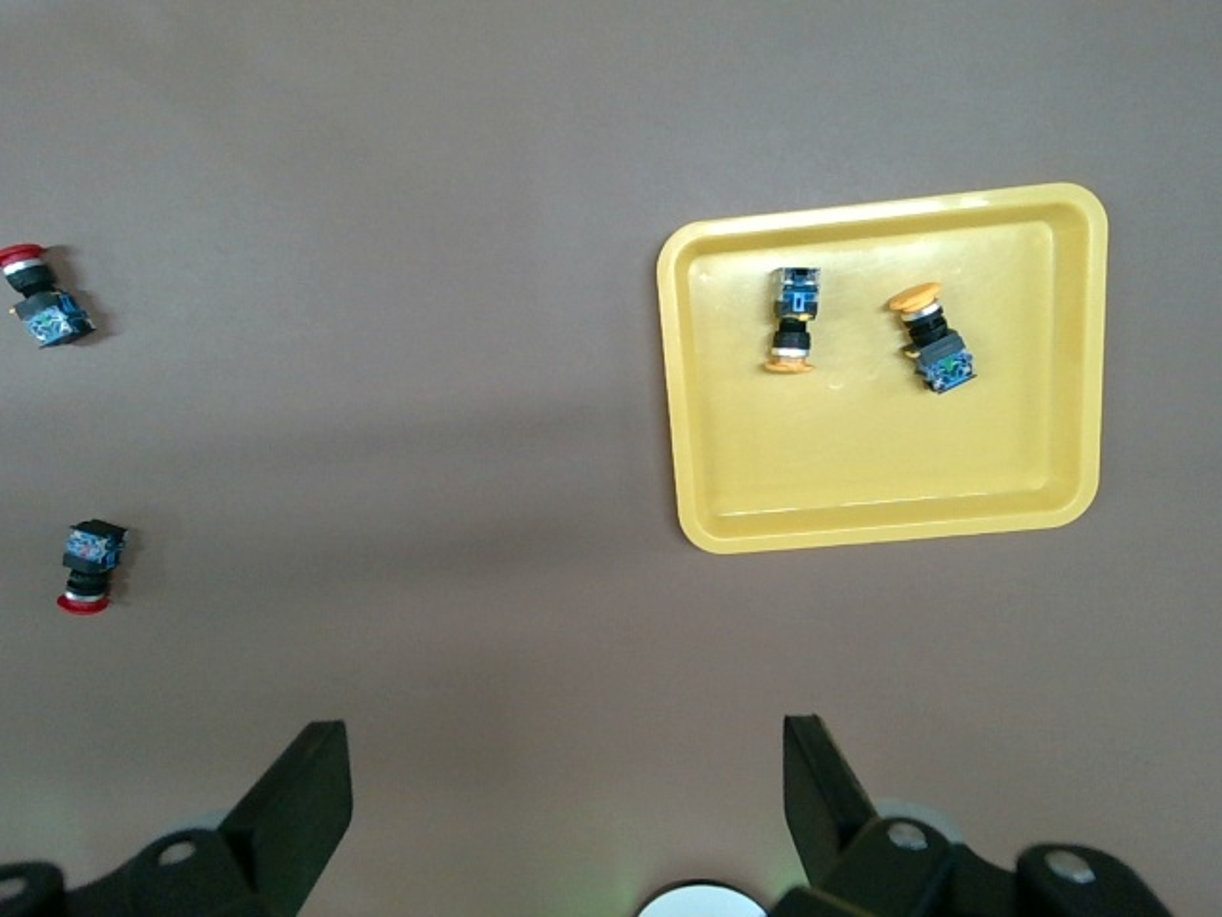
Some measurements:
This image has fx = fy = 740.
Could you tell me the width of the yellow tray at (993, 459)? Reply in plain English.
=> Somewhere near 13.1 inches.
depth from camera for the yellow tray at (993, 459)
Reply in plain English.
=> It's 23.8 inches away.
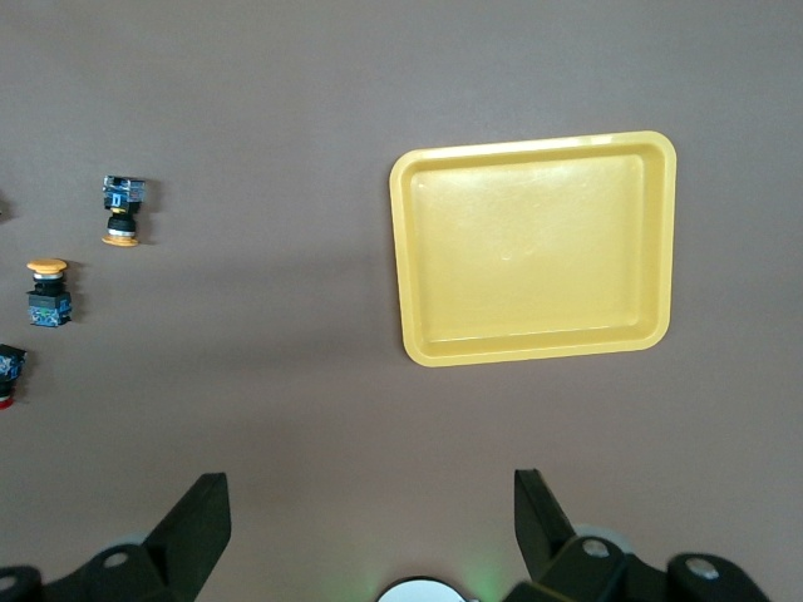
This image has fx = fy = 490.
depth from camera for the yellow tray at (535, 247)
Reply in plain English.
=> It's 23.8 inches away.
